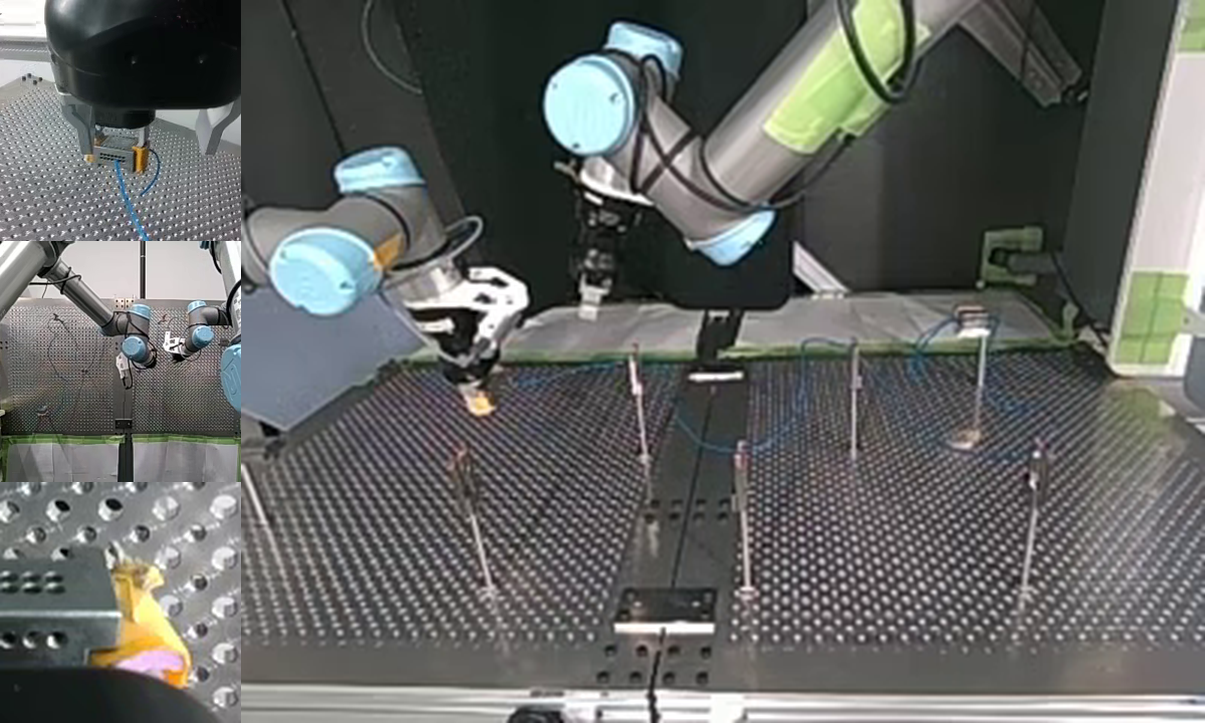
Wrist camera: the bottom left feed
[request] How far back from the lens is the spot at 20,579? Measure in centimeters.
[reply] 12.7 centimeters
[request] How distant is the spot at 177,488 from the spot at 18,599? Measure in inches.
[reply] 6.0 inches
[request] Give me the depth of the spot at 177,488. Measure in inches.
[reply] 10.4 inches
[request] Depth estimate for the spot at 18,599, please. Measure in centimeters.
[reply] 12.2 centimeters
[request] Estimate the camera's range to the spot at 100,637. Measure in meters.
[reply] 0.124 meters
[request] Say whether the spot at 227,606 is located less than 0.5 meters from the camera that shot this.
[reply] yes
